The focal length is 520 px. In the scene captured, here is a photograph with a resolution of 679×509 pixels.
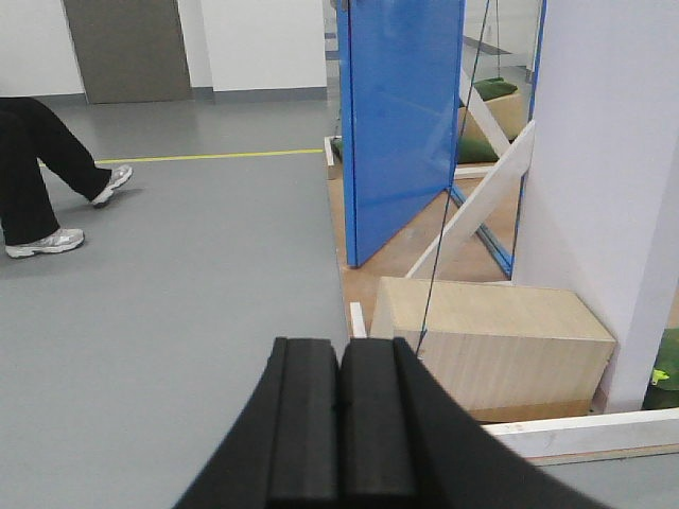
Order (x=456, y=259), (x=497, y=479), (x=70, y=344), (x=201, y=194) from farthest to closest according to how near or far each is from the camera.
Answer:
(x=201, y=194)
(x=456, y=259)
(x=70, y=344)
(x=497, y=479)

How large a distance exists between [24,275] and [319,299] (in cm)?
115.3

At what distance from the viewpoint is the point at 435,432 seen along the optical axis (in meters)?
0.088

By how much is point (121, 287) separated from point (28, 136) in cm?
75.8

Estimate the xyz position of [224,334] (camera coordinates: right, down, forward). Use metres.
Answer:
(-0.347, 0.302, 1.634)

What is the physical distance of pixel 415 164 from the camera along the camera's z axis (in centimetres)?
218.6

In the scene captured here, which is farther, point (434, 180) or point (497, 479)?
point (434, 180)

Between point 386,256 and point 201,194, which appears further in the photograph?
point 201,194

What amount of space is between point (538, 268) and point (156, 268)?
4.472 feet

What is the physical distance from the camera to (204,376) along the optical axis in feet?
4.803

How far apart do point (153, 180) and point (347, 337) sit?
5.835 ft

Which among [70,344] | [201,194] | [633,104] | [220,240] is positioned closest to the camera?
[633,104]

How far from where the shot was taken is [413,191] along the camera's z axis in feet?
7.310

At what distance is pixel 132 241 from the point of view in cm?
224.6

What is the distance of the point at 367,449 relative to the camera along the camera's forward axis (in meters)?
0.090

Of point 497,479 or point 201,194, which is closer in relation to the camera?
point 497,479

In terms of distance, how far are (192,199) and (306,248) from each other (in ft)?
2.679

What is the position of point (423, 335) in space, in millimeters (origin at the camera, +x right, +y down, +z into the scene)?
(178, 201, 1077)

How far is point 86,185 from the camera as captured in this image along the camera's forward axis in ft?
8.183

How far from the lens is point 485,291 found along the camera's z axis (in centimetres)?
124.1

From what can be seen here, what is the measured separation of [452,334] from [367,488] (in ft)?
3.409

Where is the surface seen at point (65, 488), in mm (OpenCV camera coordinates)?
(-592, 550, 1161)

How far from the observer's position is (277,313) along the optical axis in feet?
5.647
